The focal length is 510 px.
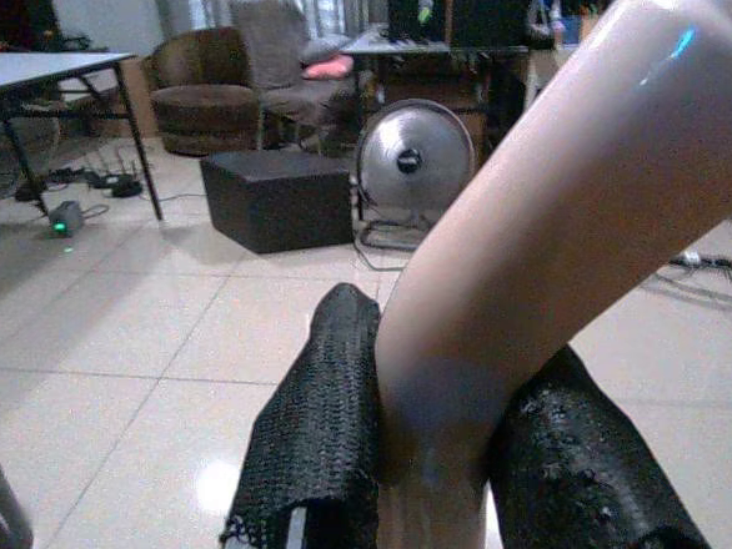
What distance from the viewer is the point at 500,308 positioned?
0.198ft

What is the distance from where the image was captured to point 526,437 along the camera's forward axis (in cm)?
6.3

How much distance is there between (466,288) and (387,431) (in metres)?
0.024

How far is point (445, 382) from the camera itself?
2.56 inches

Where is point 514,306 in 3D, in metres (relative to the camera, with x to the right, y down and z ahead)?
(0.018, 0.004, 0.060)

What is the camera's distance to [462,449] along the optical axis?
2.74 inches

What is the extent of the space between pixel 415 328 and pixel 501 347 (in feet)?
0.038

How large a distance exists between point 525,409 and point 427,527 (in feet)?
0.085

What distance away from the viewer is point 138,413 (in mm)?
1170

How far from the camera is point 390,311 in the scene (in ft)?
0.245

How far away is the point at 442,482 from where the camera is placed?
2.83 inches

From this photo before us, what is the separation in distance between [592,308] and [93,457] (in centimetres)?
122.8

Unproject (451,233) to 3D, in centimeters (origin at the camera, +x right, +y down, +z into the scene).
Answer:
(1.1, -0.5, 6.6)

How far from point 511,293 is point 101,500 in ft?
3.762

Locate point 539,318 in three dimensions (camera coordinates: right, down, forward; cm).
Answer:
(2.1, 0.5, 6.1)

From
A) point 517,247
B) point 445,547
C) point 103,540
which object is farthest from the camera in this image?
point 103,540

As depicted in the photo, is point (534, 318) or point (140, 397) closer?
point (534, 318)

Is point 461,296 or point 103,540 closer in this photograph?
point 461,296

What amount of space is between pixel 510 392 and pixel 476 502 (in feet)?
0.087

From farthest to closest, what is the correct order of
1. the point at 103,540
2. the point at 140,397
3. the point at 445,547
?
the point at 140,397 > the point at 103,540 > the point at 445,547

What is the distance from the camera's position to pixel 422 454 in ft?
0.230

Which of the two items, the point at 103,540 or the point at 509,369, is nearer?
the point at 509,369

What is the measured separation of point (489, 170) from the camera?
6.5cm
